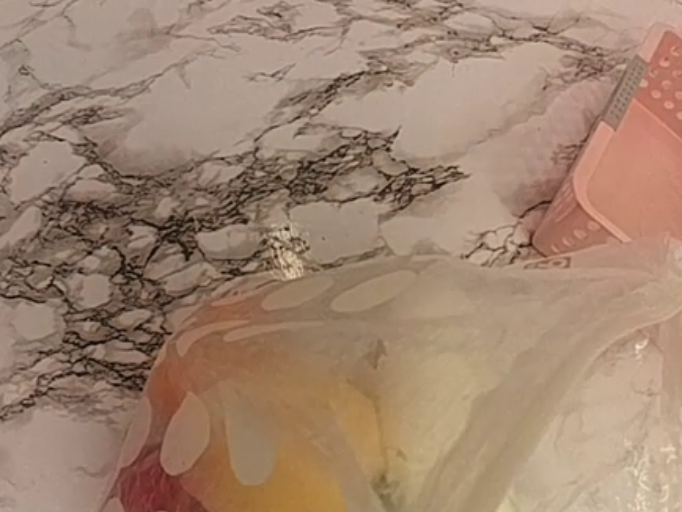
Q1. Give an estimate of the distance between point 662,146 and point 657,129. (Unit: centimeters) Use a full sentence.
A1. distance from point 662,146 to point 657,129 is roughly 1.7 centimetres

Q2. Give me the direct distance from point 49,74 to point 467,203. (Unit: centimeters) Use a full sentence.
A2. The actual distance between point 49,74 and point 467,203 is close to 32.3 centimetres.

Q3. How far away from the viewer does point 467,203 sit, in centimeters? Use a full sentence.
A3. The camera sees point 467,203 at a depth of 35.0 centimetres.

Q4. Can you tell how far point 49,74 is from the camera, in centimeters? Use a full sentence.
A4. By my estimate, point 49,74 is 34.8 centimetres from the camera.

Q5. How much extra depth does point 657,129 have over point 278,277, in centimeters? Use a full sentence.
A5. From the camera, point 657,129 is more distant than point 278,277 by 7.3 centimetres.

Q6. What is the depth value of point 662,146, in centimeters? Use a full sentence.
A6. Looking through the camera, point 662,146 is about 39.0 centimetres away.

Q7. So how far away from us is point 228,10 in this picture, in centimeters? Use a full sentence.
A7. In this image, the depth of point 228,10 is roughly 38.0 centimetres.

Q8. Can you estimate how far point 228,10 is from point 278,277, in centimeters? Use a full sentence.
A8. The vector from point 278,277 to point 228,10 has a length of 21.9 centimetres.

